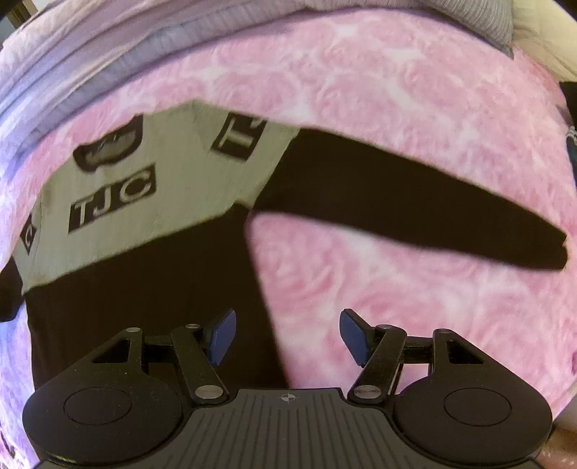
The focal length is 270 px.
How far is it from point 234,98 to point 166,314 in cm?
30.1

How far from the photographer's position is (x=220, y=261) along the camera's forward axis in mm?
258

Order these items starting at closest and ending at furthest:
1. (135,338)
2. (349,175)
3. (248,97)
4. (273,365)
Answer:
(135,338) < (273,365) < (349,175) < (248,97)

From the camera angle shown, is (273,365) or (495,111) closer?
(273,365)

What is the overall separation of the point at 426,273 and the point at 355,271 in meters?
0.072

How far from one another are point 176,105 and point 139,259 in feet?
0.736

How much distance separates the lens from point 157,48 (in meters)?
0.361

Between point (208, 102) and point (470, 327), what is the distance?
0.439 m

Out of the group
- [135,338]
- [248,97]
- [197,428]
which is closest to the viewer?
[197,428]

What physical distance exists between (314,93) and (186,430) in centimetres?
38.7

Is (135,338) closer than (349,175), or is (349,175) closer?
(135,338)

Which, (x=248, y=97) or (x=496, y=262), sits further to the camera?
(x=248, y=97)

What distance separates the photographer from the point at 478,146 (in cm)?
27.9

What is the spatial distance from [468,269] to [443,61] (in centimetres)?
39.1

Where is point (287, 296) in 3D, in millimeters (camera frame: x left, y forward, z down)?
(-2, 243, 44)

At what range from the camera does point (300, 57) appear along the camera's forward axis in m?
0.361

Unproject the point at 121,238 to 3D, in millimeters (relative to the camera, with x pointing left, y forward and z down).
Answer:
(196, 279, -12)

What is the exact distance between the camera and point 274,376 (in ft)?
0.720

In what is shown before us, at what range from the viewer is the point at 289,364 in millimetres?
222

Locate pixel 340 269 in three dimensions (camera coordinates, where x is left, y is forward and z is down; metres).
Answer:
(-0.051, 0.247, 0.020)

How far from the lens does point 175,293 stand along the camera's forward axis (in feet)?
0.824

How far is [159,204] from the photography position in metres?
0.288

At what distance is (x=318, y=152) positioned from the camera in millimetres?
289
